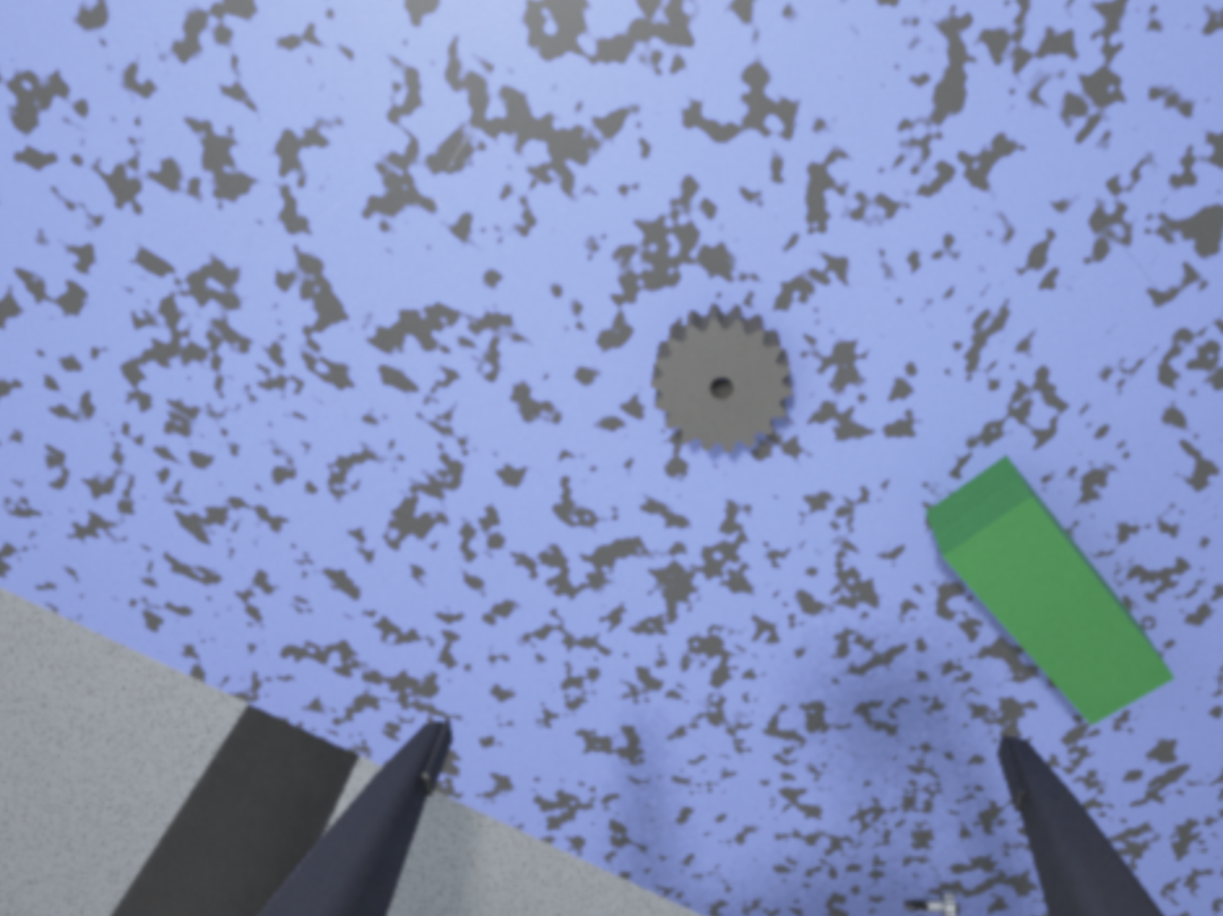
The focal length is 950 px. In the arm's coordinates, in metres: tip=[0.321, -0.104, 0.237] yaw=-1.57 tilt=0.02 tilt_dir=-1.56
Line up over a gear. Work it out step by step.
Gear: at (711, 357)
Spot straight below the gripper: (722, 373)
Gap right in the image ≈ -0.003 m
Gap up in the image ≈ 0.012 m
Image right, in the arm's axes = (cos(yaw), sin(yaw)) = (cos(-1.57), sin(-1.57)) = (0.001, -1.000)
Image up, in the arm's axes = (-sin(yaw), cos(yaw)) = (1.000, 0.001)
Move = gap right × image right + gap up × image up = -0.003 × (0.001, -1.000) + 0.012 × (1.000, 0.001) = (0.012, 0.003) m
Goal = tip + move = (0.321, -0.104) + (0.012, 0.003) = (0.333, -0.101) m
Distance to move = √(0.012² + 0.003²) = 0.012 m
Already lined up (within 0.02 m)? 0.012 < 0.02, so yes
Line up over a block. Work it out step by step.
Block: at (1047, 592)
Spot straight below the gripper: (722, 373)
Gap right in the image ≈ 0.118 m
Gap up in the image ≈ -0.068 m
Image right, in the arm's axes = (cos(yaw), sin(yaw)) = (cos(-1.57), sin(-1.57)) = (0.001, -1.000)
Image up, in the arm's axes = (-sin(yaw), cos(yaw)) = (1.000, 0.001)
Move = gap right × image right + gap up × image up = 0.118 × (0.001, -1.000) + (-0.068) × (1.000, 0.001) = (-0.068, -0.118) m
Goal = tip + move = (0.321, -0.104) + (-0.068, -0.118) = (0.253, -0.222) m
Distance to move = √((-0.068)² + (-0.118)²) = 0.136 m
Already lined up (within 0.02 m)? 0.136 ≥ 0.02, so no
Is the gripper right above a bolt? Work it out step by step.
Bolt: at (938, 904)
Spot straight below the gripper: (722, 373)
Gap right in the image ≈ 0.111 m
Gap up in the image ≈ -0.267 m
Image right, in the arm's axes = (cos(yaw), sin(yaw)) = (cos(-1.57), sin(-1.57)) = (0.001, -1.000)
Image up, in the arm's axes = (-sin(yaw), cos(yaw)) = (1.000, 0.001)
Move = gap right × image right + gap up × image up = 0.111 × (0.001, -1.000) + (-0.267) × (1.000, 0.001) = (-0.267, -0.111) m
Goal = tip + move = (0.321, -0.104) + (-0.267, -0.111) = (0.054, -0.215) m
Distance to move = √((-0.267)² + (-0.111)²) = 0.289 m
Lined up (within 0.02 m)? 0.289 ≥ 0.02, so no
